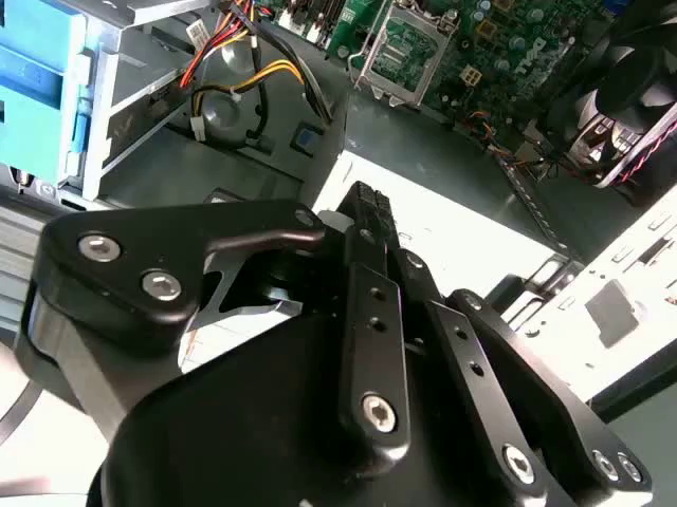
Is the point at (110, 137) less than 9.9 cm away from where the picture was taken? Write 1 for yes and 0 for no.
0
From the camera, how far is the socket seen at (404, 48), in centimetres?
29.9 cm
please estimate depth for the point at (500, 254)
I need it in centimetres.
22.9 cm
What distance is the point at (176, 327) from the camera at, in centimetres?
7.1 cm
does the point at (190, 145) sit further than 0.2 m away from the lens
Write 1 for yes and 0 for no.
1
